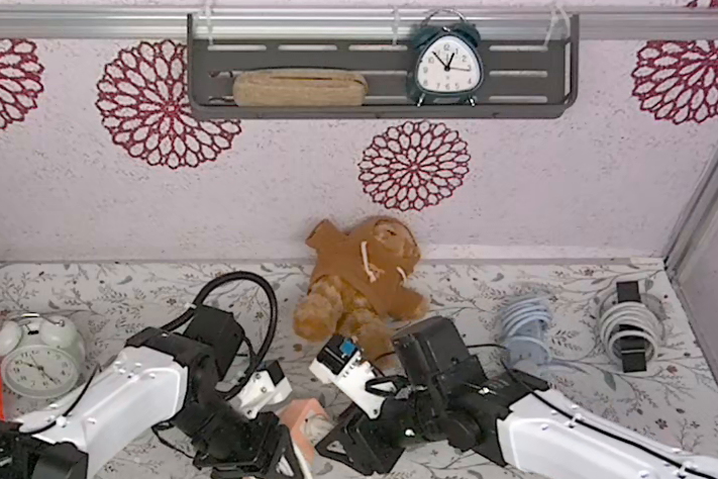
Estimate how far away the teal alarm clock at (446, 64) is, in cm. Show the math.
Physical span ≈ 9.7 cm
Opposite edges: (446, 23), (446, 104)
Apparent span = 104 − 23 = 81 px
Focal length ≈ 750 px
Depth = focal length × physical span / apparent span = 750 × 9.7 / 81 = 89.8 cm
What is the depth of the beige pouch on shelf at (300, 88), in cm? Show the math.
Physical span ≈ 16.4 cm
Opposite edges: (232, 88), (369, 88)
Apparent span = 369 − 232 = 137 px
Depth = focal length × physical span / apparent span = 750 × 16.4 / 137 = 89.8 cm
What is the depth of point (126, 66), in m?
1.014
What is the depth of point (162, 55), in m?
1.000
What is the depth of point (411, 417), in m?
0.771
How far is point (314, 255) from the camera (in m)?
1.165
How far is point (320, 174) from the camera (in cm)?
115.9
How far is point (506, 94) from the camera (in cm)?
95.4
